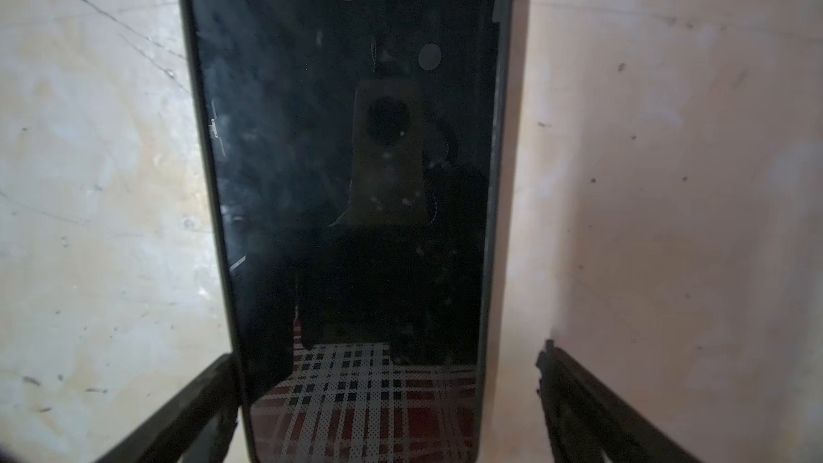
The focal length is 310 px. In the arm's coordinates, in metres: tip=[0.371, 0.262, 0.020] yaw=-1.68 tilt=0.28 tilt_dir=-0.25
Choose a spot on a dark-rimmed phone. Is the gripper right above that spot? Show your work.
Dark-rimmed phone: pixel (349, 172)
Where the gripper would land: (386, 373)
Gap right in the picture ≈ -0.010 m
Gap up in the picture ≈ 0.059 m
Picture right, in the arm's axes = (cos(yaw), sin(yaw)) = (cos(-1.68), sin(-1.68)) = (-0.109, -0.994)
Picture up, in the arm's axes = (-sin(yaw), cos(yaw)) = (0.994, -0.109)
Move = gap right * picture right + gap up * picture up = -0.010 * (-0.109, -0.994) + 0.059 * (0.994, -0.109) = (0.060, 0.004) m
Target = tip + move = (0.371, 0.262) + (0.060, 0.004) = (0.431, 0.266) m
Length of the move = sqrt(0.060^2 + 0.004^2) = 0.060 m
Lined up (within 0.02 m)? 0.060 >= 0.02, so no
